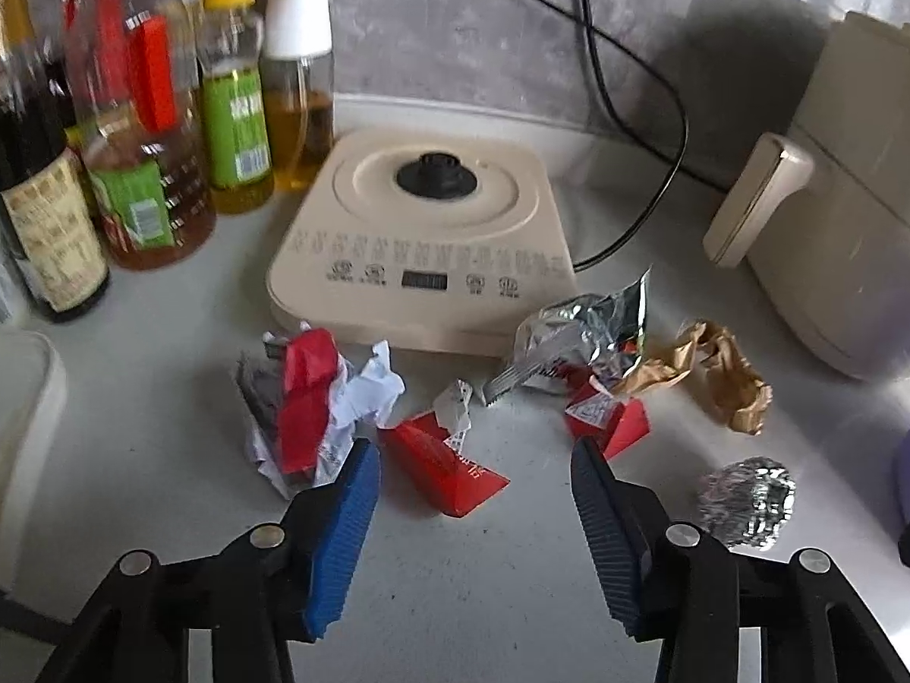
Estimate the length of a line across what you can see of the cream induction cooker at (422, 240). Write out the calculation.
Real size ≈ 16.9 cm
Edge pixels: (291, 227), (569, 256)
Apparent size = √((569 − 291)² + (256 − 227)²) = 280 px
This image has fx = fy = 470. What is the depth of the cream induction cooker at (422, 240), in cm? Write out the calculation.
Distance from the camera = focal length × real size ÷ apparent size = 470 × 16.9 ÷ 280 = 28.4 cm
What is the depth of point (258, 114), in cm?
26.9
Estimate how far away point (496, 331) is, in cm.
22.7
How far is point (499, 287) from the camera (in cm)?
24.9
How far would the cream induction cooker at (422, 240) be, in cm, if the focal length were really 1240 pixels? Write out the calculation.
Distance from the camera = focal length × real size ÷ apparent size = 1240 × 16.9 ÷ 280 = 74.8 cm
